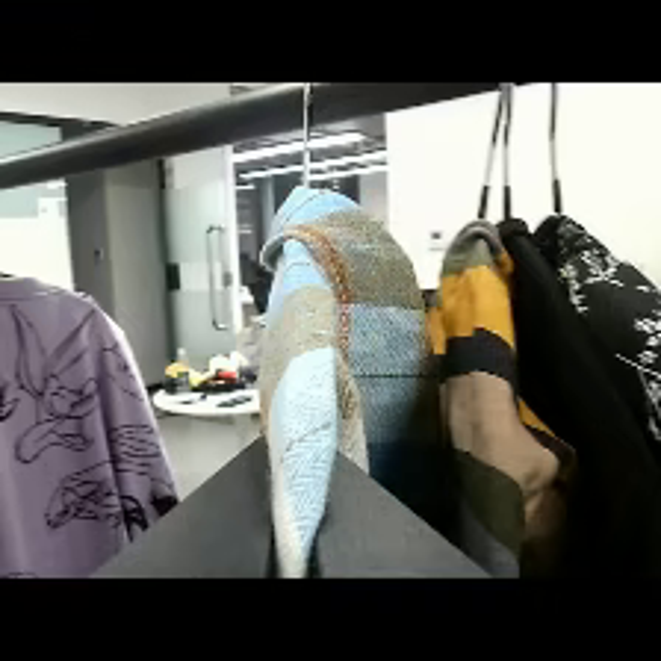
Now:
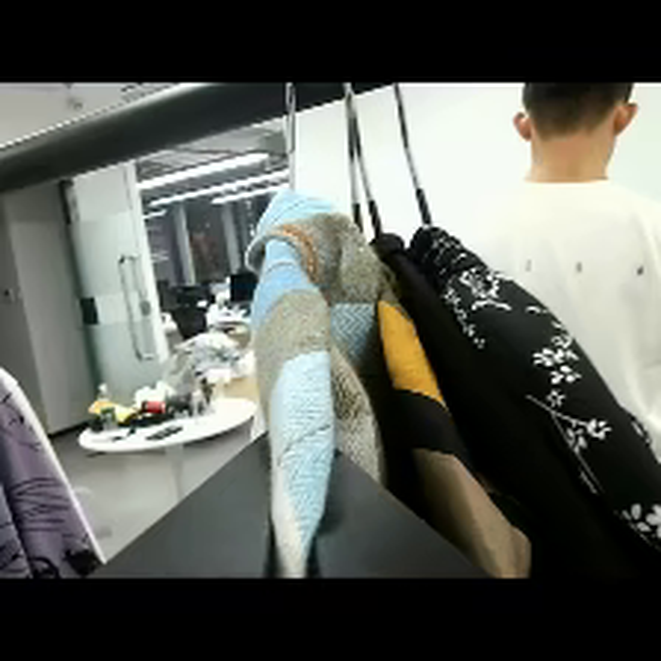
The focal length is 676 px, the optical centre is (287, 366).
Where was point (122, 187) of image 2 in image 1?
[217, 157]
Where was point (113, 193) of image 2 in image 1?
[208, 162]
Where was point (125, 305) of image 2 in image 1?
[208, 274]
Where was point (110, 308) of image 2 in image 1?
[193, 276]
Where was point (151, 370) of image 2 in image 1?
[227, 339]
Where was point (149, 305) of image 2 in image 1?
[230, 276]
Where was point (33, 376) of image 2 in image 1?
hidden
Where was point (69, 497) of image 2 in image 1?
[159, 445]
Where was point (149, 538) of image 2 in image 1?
on the gripper
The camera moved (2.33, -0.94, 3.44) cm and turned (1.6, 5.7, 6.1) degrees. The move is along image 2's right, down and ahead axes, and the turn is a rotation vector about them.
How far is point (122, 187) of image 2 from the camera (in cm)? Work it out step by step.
In image 1: (217, 157)
Lens distortion: small
Without the rotation = (217, 157) rotated by (-1.6, -5.7, -6.1) degrees = (128, 186)
Parallax in x = 128 - 122 = 6 px, too small to triangulate
Depth by eye ≈ 461.8 cm
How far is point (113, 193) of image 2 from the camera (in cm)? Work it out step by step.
In image 1: (208, 162)
Lens distortion: small
Without the rotation = (208, 162) rotated by (-1.6, -5.7, -6.1) degrees = (119, 192)
Parallax in x = 119 - 113 = 6 px, too small to triangulate
Depth by eye ≈ 462.1 cm
